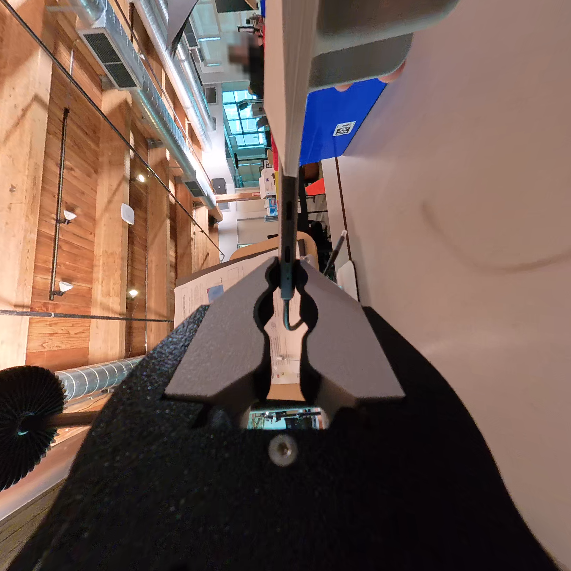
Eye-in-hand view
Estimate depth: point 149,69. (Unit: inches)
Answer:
Approximately 181.7 inches.
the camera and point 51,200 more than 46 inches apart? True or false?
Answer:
True
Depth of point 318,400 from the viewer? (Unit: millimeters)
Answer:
I'd say 72 millimeters.
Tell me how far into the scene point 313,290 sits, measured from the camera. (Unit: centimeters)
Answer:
Somewhere near 10.6 centimeters.
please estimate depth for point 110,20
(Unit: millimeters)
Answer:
About 2694 millimeters from the camera.
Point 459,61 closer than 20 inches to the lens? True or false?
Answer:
True
